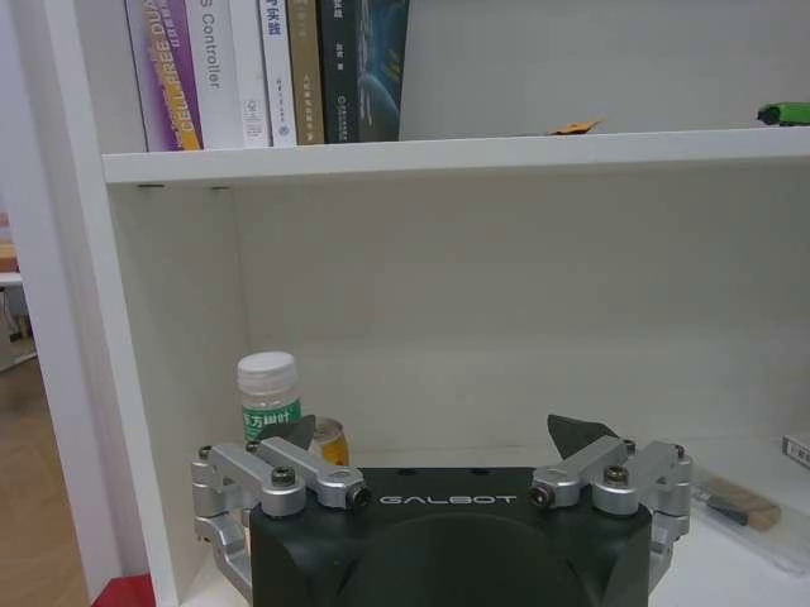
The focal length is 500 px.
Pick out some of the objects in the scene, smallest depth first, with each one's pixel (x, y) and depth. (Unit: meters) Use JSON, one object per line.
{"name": "white-capped plastic bottle", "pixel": [267, 382], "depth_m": 0.334}
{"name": "book", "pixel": [338, 18], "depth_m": 0.343}
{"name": "book", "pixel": [275, 28], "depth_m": 0.345}
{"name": "book", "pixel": [208, 20], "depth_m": 0.348}
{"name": "book", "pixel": [160, 39], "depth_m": 0.352}
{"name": "book", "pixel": [253, 125], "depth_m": 0.359}
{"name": "book", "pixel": [308, 132], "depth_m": 0.360}
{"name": "book", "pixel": [381, 24], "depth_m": 0.438}
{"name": "orange can", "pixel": [329, 441], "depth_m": 0.468}

